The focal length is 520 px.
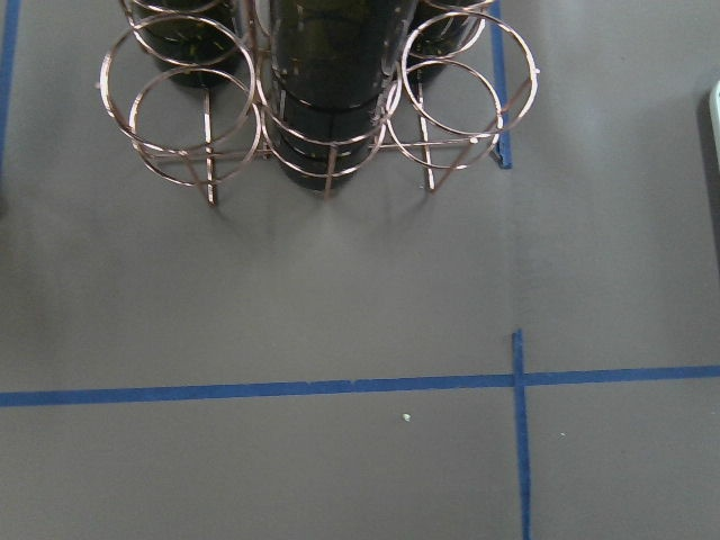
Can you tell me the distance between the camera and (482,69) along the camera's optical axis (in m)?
0.457

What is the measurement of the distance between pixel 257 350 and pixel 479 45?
32.3 centimetres

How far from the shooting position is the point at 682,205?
46.1 cm

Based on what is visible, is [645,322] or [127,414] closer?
[127,414]

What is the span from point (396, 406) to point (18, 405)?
0.270m

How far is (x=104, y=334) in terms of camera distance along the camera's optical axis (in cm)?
38.1

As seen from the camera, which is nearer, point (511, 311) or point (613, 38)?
point (511, 311)

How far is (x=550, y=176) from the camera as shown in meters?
0.449

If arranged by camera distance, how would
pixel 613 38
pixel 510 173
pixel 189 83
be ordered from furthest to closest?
pixel 613 38 > pixel 510 173 > pixel 189 83

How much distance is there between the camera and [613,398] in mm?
425

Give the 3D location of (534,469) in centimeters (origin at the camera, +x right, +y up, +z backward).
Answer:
(13.6, -15.3, -40.8)

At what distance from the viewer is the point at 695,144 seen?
47.3cm

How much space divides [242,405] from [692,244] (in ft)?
1.322

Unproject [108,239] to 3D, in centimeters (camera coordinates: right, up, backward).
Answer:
(-18.9, 2.6, -39.2)

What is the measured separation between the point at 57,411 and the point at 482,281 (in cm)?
33.1

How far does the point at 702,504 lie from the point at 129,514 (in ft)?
1.453

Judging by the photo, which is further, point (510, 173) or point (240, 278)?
point (510, 173)

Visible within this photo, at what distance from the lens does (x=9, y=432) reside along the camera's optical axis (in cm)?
36.3

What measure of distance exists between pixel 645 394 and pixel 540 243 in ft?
0.492

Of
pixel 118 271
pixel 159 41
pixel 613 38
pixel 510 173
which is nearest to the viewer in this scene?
pixel 159 41

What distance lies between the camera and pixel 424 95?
17.55 inches

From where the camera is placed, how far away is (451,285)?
42.2 cm

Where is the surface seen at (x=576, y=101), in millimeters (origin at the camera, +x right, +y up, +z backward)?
(191, 152, -463)
